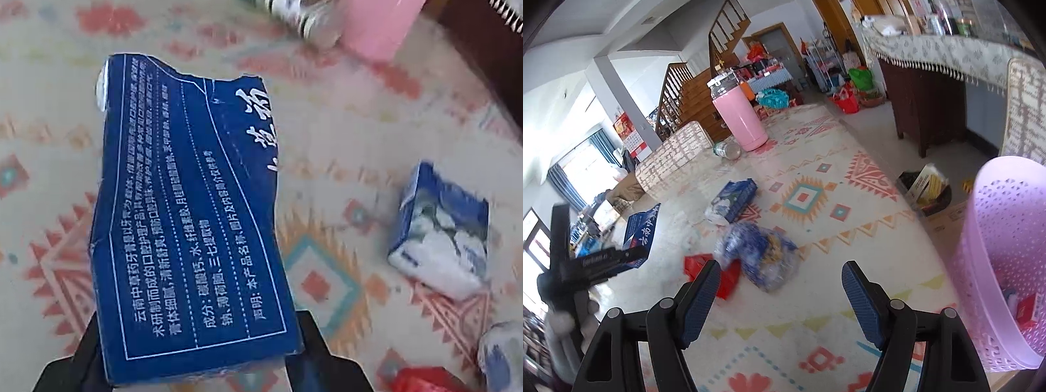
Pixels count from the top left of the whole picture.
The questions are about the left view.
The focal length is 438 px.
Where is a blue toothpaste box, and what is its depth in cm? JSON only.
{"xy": [184, 220], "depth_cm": 10.6}
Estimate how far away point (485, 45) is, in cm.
113.8
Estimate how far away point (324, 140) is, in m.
0.269
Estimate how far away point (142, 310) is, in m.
0.095
